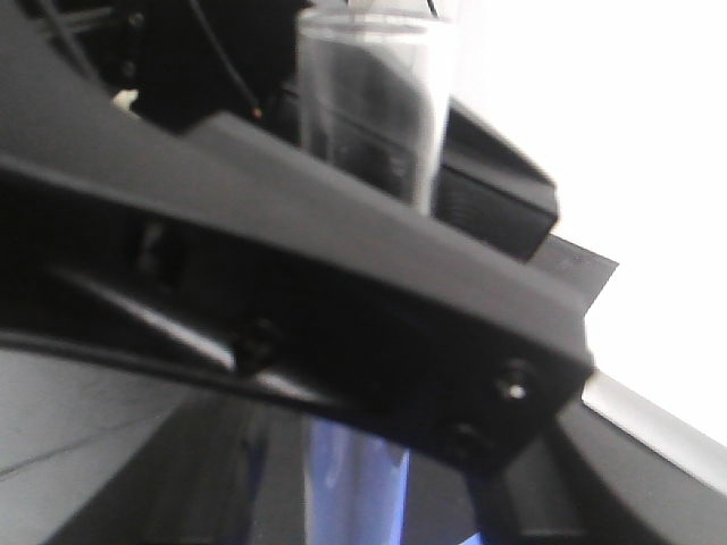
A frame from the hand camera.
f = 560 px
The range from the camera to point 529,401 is 6.3 centimetres.
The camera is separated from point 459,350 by 6.0 centimetres.
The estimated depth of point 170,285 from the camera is 5.7 centimetres.
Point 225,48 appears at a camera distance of 15.4 centimetres.
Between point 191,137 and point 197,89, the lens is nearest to point 191,137.
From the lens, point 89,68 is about 14.6 centimetres away.
